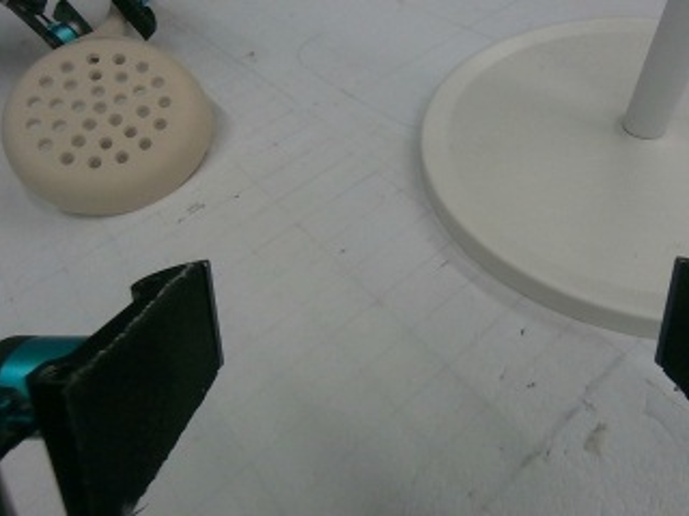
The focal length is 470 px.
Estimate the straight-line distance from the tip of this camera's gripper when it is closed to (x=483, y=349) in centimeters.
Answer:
6.7

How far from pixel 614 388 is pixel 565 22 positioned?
22.6cm

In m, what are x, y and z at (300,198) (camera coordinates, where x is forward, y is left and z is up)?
(0.230, 0.021, 0.029)

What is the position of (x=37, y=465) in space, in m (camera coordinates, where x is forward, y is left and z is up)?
(0.172, 0.106, -0.072)

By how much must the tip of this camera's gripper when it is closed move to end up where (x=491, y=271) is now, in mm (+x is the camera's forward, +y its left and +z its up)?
(71, -40, 1)

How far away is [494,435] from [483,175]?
111 mm

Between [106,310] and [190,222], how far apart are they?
54mm

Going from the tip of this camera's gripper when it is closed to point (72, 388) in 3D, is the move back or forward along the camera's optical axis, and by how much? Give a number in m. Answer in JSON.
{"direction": "back", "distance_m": 0.054}

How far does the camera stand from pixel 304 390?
169 mm

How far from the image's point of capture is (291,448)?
157mm

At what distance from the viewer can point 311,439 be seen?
0.16 meters

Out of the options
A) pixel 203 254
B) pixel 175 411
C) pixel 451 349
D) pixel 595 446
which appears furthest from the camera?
pixel 203 254

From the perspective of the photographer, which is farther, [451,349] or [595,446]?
[451,349]

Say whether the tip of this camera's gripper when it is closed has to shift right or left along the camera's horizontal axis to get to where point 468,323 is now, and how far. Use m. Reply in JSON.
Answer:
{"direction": "right", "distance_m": 0.027}

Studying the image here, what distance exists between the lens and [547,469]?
0.447ft

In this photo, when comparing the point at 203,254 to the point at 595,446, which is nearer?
the point at 595,446

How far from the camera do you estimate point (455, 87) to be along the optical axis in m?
0.25

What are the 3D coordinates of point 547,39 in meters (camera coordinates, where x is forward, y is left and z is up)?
(0.261, -0.118, 0.127)

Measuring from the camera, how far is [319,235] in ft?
0.70

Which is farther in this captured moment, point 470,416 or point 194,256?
point 194,256

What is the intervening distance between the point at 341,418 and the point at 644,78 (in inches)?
7.28

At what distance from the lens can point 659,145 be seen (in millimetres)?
196

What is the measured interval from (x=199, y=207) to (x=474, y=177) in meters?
0.14

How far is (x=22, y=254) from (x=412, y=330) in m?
0.20

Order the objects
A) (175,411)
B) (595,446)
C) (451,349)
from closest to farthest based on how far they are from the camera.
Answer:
(175,411)
(595,446)
(451,349)

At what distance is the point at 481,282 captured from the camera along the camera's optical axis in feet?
0.60

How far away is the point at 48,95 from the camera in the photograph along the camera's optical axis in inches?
9.62
